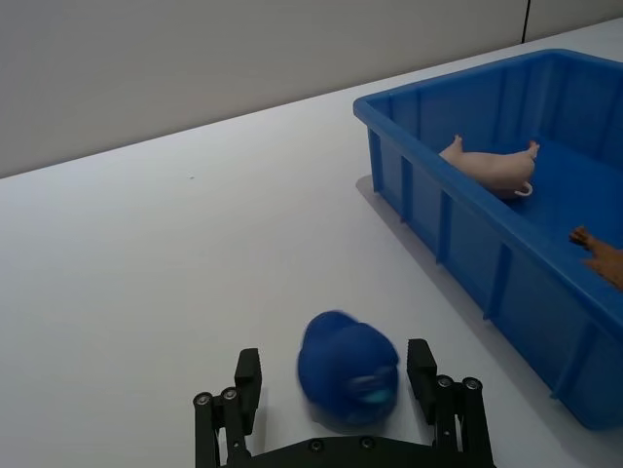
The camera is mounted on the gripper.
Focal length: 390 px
> What is the Euclidean distance between the spot at 426,198 and the spot at 489,92?
A. 52.7 cm
B. 105.1 cm
C. 26.4 cm
D. 13.2 cm
D
> Find the distance between the spot at 489,92 and the camera.
A. 29.3 cm
B. 42.1 cm
A
> Identify whichever of the spot at 567,265 and the spot at 343,64 lies farther from the camera.
A. the spot at 567,265
B. the spot at 343,64
B
